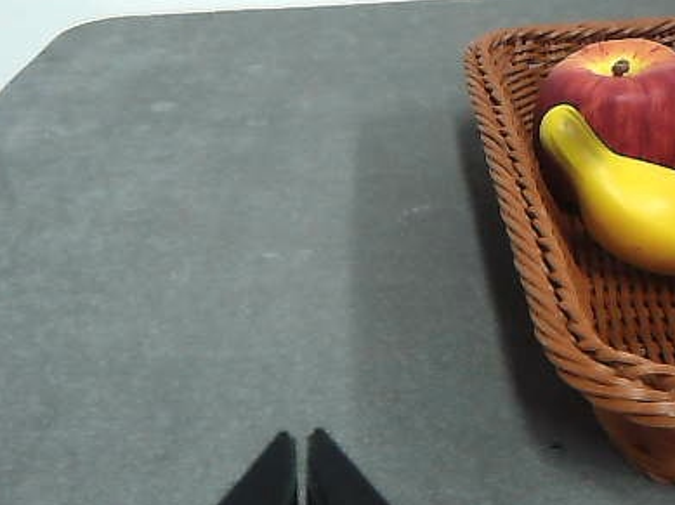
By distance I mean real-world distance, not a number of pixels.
Estimate the distance that separates pixel (207, 165) and pixel (535, 150). A rough figure will do.
0.19 m

Pixel (573, 212): more than 0.9 m from the lens or not? True or false?
false

Q: distance between pixel (169, 413) and pixel (545, 282)? A rough figure will do.
0.14 m

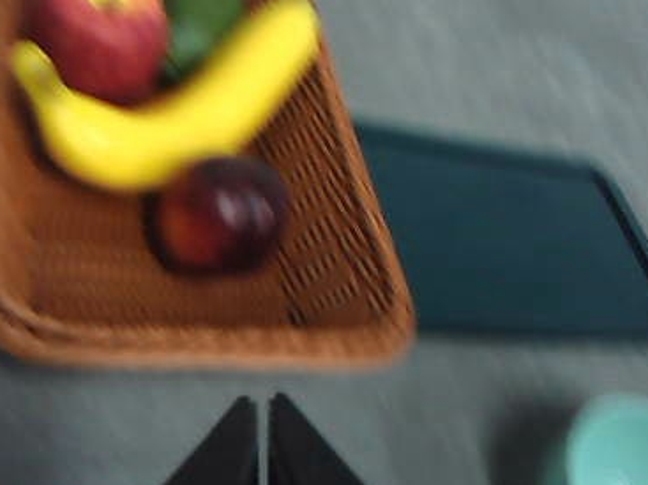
Estimate the distance that separates pixel (629, 90) and pixel (440, 69). A rough figure will do.
0.23 m

Pixel (620, 156): more than 0.9 m from the lens or not? True or false?
false

Q: distance between pixel (389, 470) and pixel (202, 415)? A rough figure will do.
0.10 m

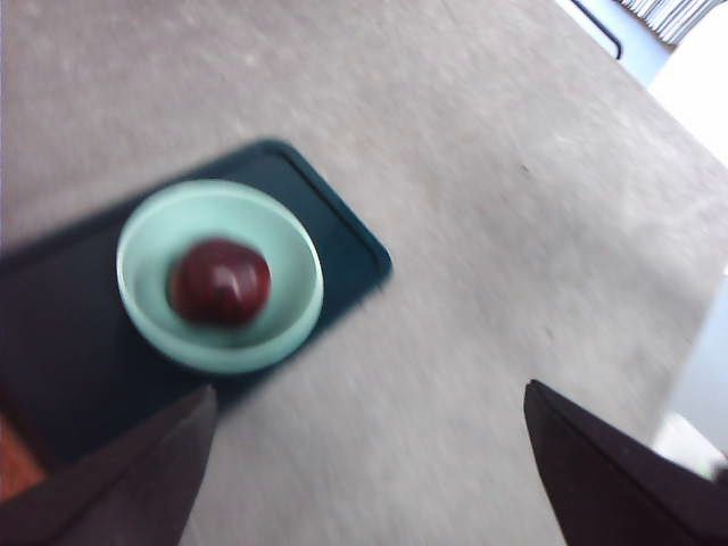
Estimate the distance that separates pixel (265, 265) and pixel (362, 240). A rough figure will do.
0.11 m

Pixel (280, 430): more than 0.86 m from the lens or not? True or false?
false

Q: distance between pixel (42, 168) and pixel (288, 410)? A rough figure will do.
0.24 m

